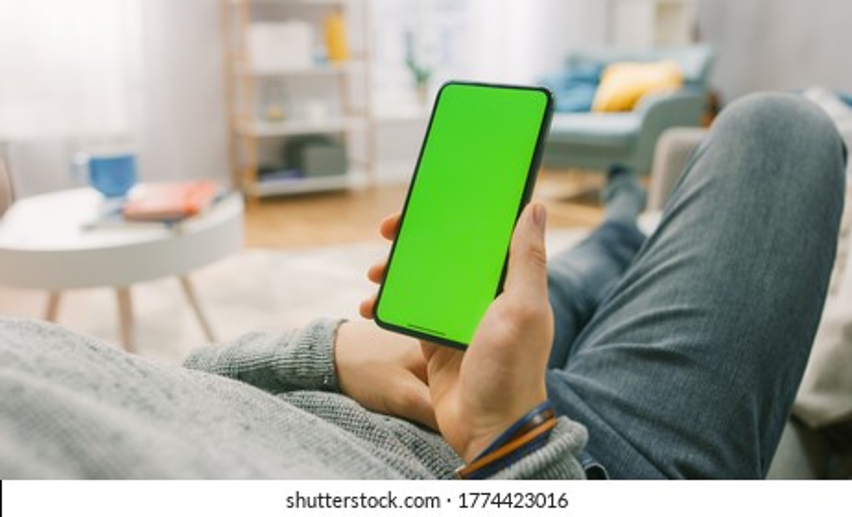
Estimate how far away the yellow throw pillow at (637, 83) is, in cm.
318.0
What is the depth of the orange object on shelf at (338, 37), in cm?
334.0
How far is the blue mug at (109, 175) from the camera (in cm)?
137.4
